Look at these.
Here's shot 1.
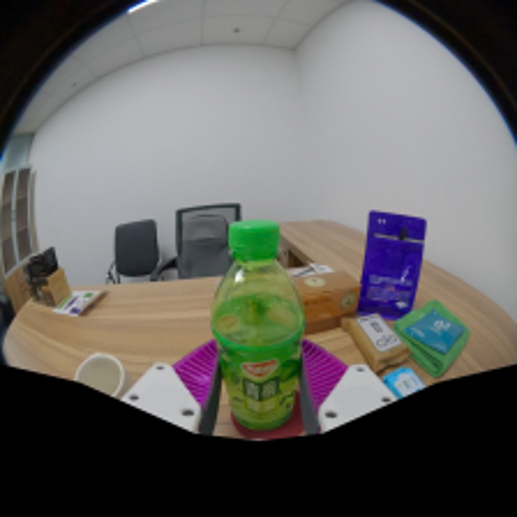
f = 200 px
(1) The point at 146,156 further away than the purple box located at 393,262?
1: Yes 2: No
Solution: 1
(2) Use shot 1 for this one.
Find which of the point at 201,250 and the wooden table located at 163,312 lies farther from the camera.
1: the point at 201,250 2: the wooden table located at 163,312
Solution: 1
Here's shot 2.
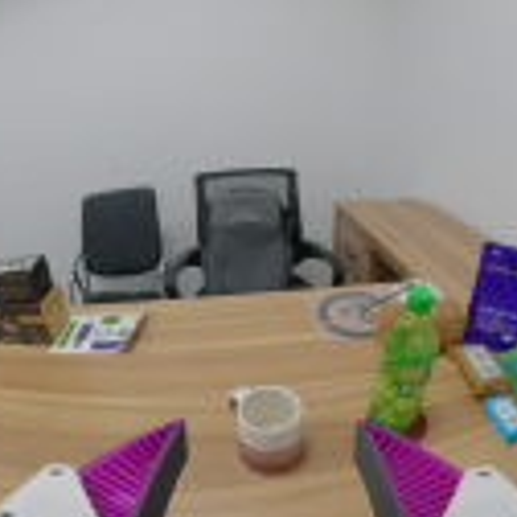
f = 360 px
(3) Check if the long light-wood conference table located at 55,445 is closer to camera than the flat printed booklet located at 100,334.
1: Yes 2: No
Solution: 1
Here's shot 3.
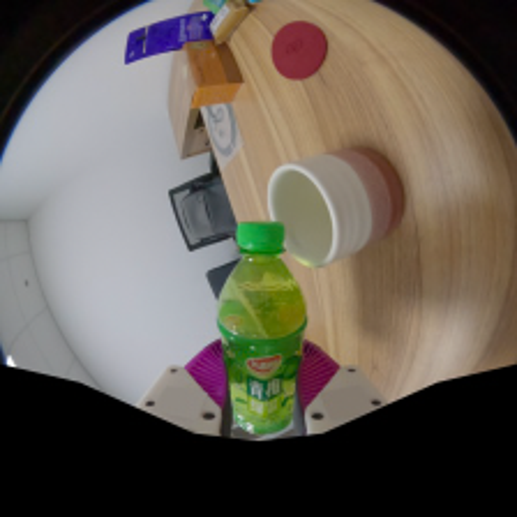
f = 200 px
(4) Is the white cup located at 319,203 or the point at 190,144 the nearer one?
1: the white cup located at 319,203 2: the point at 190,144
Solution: 1
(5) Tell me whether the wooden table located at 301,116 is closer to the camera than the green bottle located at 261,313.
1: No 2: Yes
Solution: 1
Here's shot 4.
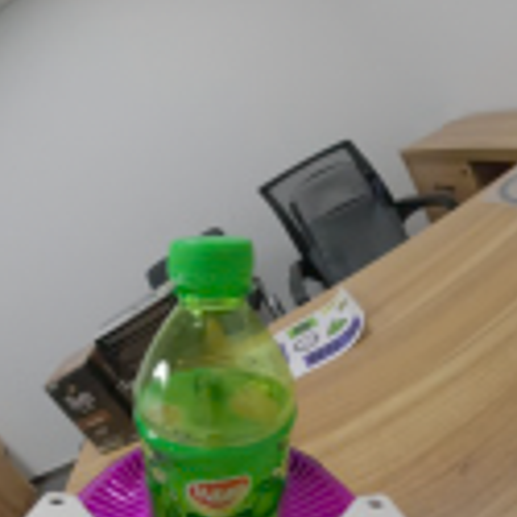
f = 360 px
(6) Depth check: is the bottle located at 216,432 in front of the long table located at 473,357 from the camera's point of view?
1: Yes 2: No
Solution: 1
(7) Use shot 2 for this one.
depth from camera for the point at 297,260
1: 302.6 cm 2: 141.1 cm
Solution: 2
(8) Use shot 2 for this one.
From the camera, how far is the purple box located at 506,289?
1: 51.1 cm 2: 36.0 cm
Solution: 1
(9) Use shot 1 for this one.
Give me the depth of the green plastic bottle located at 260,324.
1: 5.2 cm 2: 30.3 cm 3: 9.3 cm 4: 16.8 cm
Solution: 3
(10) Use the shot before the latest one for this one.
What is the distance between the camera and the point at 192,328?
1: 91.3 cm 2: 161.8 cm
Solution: 2
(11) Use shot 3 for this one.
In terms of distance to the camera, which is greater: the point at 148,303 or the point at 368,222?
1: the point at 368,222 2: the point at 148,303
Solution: 2
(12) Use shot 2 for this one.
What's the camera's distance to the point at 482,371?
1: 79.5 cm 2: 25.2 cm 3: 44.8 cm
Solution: 3
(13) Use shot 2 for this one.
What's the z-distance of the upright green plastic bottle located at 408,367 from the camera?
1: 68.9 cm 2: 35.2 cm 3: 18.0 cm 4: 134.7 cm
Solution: 2
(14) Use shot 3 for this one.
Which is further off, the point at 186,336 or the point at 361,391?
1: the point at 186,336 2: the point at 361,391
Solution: 1
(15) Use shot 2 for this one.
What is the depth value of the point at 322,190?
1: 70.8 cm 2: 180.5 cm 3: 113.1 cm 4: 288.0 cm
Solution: 2
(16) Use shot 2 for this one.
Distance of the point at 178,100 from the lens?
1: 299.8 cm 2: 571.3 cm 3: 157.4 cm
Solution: 3
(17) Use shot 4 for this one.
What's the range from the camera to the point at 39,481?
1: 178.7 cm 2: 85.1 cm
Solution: 1
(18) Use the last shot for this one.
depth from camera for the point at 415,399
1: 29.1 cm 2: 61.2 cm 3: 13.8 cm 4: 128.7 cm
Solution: 1
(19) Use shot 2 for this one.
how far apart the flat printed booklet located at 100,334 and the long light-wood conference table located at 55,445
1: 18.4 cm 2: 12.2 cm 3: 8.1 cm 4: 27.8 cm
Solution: 4
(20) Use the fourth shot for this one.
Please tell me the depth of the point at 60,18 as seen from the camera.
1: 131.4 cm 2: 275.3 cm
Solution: 1
